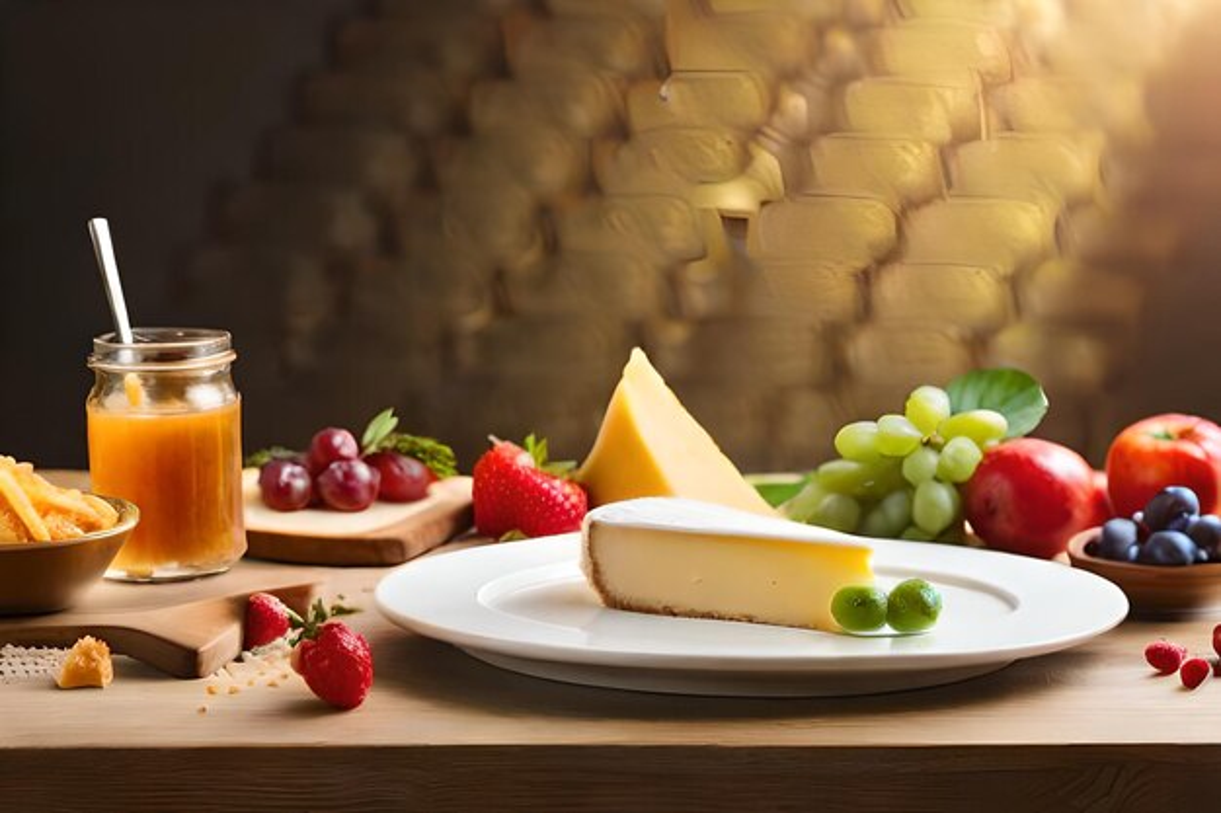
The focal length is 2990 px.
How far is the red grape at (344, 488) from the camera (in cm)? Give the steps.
Edges: (315, 485), (380, 485)
Physical size ≈ 3.0 cm
Apparent size = 380 - 315 = 65 px
Distance from the camera = focal length * physical size / apparent size = 2990 * 3.0 / 65 = 138.0 cm
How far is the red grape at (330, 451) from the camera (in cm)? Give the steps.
Edges: (307, 459), (356, 437)
Physical size ≈ 2.5 cm
Apparent size = sqrt((356 - 307)^2 + (459 - 437)^2) = 54 px
Distance from the camera = focal length * physical size / apparent size = 2990 * 2.5 / 54 = 138.4 cm
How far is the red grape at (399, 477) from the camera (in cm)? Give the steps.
Edges: (364, 458), (428, 493)
Physical size ≈ 3.5 cm
Apparent size = sqrt((428 - 364)^2 + (493 - 458)^2) = 73 px
Distance from the camera = focal length * physical size / apparent size = 2990 * 3.5 / 73 = 143.4 cm
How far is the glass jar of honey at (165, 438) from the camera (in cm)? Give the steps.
Edges: (162, 327), (168, 580)
Physical size ≈ 10.8 cm
Apparent size = sqrt((168 - 162)^2 + (580 - 327)^2) = 253 px
Distance from the camera = focal length * physical size / apparent size = 2990 * 10.8 / 253 = 127.6 cm
